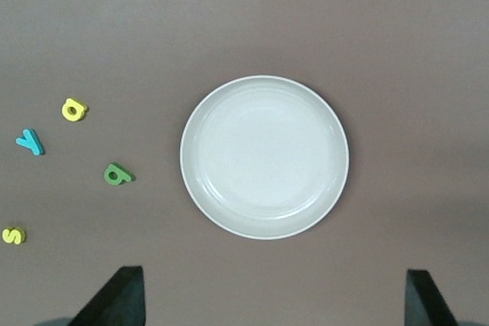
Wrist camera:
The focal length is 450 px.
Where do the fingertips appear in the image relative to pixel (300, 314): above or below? above
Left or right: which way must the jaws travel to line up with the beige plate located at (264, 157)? left
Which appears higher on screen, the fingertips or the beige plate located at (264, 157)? the beige plate located at (264, 157)
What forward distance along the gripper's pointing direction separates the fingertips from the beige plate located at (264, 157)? 37.7 cm
